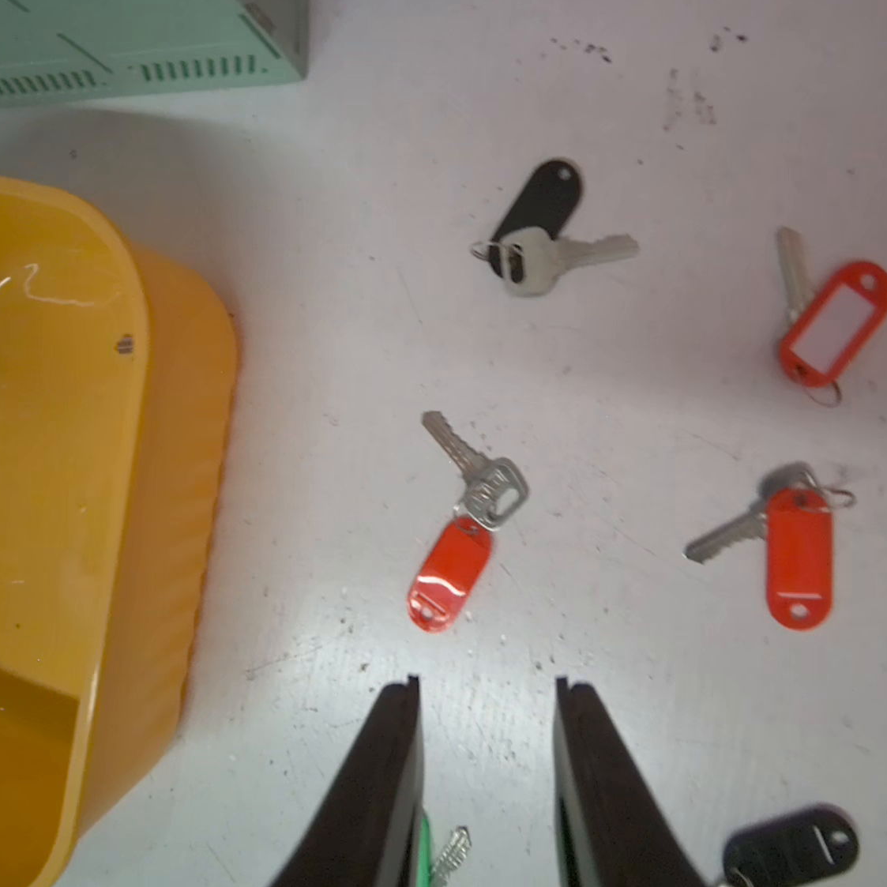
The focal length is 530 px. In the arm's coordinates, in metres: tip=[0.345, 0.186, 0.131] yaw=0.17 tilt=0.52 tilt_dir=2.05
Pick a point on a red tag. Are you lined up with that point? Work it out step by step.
Red tag: at (447, 577)
Where the gripper would land: (552, 557)
Error right in the image ≈ -0.043 m
Error up in the image ≈ -0.009 m
Image right, in the arm's axes = (cos(yaw), sin(yaw)) = (cos(0.17), sin(0.17)) = (0.986, 0.169)
Image up, in the arm's axes = (-sin(yaw), cos(yaw)) = (-0.169, 0.986)
Move = error right × image right + error up × image up = -0.043 × (0.986, 0.169) + (-0.009) × (-0.169, 0.986) = (-0.041, -0.016) m
Goal = tip + move = (0.345, 0.186) + (-0.041, -0.016) = (0.304, 0.170) m
Length of the move = √((-0.041)² + (-0.016)²) = 0.044 m
Lined up (within 0.02 m)? 0.044 ≥ 0.02, so no
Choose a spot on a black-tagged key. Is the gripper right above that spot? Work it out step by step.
Black-tagged key: at (805, 847)
Where the gripper would land: (552, 557)
Error right in the image ≈ 0.095 m
Error up in the image ≈ -0.096 m
Image right, in the arm's axes = (cos(yaw), sin(yaw)) = (cos(0.17), sin(0.17)) = (0.986, 0.169)
Image up, in the arm's axes = (-sin(yaw), cos(yaw)) = (-0.169, 0.986)
Move = error right × image right + error up × image up = 0.095 × (0.986, 0.169) + (-0.096) × (-0.169, 0.986) = (0.110, -0.079) m
Goal = tip + move = (0.345, 0.186) + (0.110, -0.079) = (0.455, 0.107) m
Length of the move = √(0.110² + (-0.079)²) = 0.135 m
Lined up (within 0.02 m)? 0.135 ≥ 0.02, so no
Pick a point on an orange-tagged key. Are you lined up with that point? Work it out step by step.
Orange-tagged key: at (847, 310)
Where the gripper would land: (552, 557)
Error right in the image ≈ 0.108 m
Error up in the image ≈ 0.090 m
Image right, in the arm's axes = (cos(yaw), sin(yaw)) = (cos(0.17), sin(0.17)) = (0.986, 0.169)
Image up, in the arm's axes = (-sin(yaw), cos(yaw)) = (-0.169, 0.986)
Move = error right × image right + error up × image up = 0.108 × (0.986, 0.169) + 0.090 × (-0.169, 0.986) = (0.091, 0.107) m
Goal = tip + move = (0.345, 0.186) + (0.091, 0.107) = (0.436, 0.293) m
Length of the move = √(0.091² + 0.107²) = 0.140 m
Lined up (within 0.02 m)? 0.140 ≥ 0.02, so no
